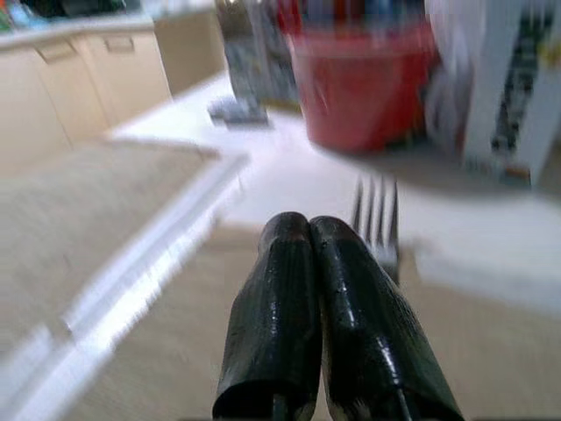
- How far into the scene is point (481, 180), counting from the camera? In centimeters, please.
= 23.4
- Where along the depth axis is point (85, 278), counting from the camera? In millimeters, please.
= 191
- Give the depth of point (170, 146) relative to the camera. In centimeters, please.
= 33.3
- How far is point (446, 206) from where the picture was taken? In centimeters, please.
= 21.4
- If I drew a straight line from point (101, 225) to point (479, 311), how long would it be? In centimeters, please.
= 22.1
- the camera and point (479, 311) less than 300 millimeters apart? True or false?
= true
